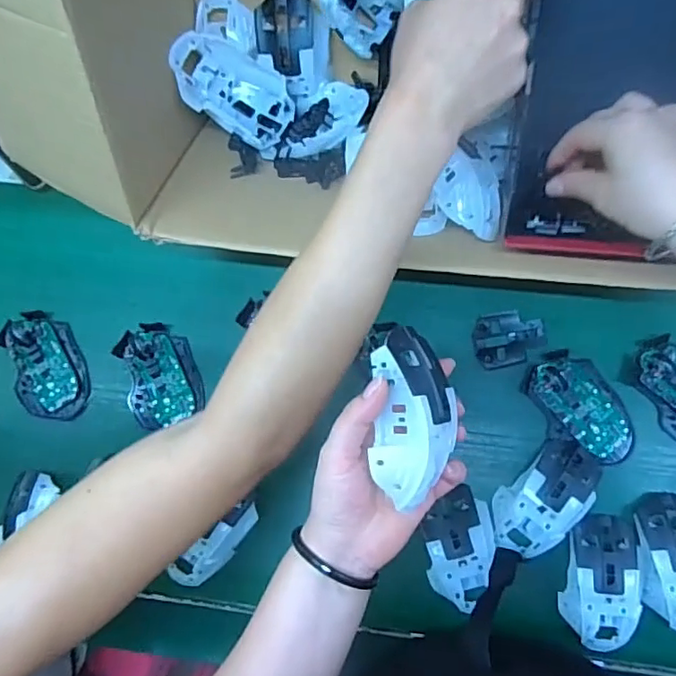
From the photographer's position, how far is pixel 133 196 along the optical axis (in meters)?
0.484

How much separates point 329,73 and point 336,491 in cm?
41.5

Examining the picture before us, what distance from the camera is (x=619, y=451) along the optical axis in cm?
52.2

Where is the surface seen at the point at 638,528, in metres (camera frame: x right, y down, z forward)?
(0.271, 0.172, 0.506)

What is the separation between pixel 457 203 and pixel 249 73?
0.241m

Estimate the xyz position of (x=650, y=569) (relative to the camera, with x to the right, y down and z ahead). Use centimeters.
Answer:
(27.7, 20.6, 49.7)

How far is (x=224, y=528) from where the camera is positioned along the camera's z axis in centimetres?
53.6

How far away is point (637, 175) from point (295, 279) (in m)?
0.225

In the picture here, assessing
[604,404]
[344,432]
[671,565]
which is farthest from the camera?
[604,404]

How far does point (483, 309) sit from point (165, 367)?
0.324m

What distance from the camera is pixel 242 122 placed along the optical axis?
0.550m

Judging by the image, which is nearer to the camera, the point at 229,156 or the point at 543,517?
the point at 543,517

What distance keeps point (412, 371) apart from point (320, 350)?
0.194 feet

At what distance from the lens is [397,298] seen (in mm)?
585

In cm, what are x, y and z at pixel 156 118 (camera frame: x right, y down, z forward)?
(-15.5, -18.7, 50.6)

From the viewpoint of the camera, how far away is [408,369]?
0.343m

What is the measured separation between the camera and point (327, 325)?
0.359 metres

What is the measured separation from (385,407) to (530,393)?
0.825 ft

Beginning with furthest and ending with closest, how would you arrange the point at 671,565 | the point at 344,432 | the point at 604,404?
the point at 604,404, the point at 671,565, the point at 344,432

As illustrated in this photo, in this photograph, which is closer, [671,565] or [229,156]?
[671,565]

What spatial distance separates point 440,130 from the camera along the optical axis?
0.357 m

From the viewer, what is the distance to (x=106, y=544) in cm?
34.5

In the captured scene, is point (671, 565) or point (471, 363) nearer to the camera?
point (671, 565)
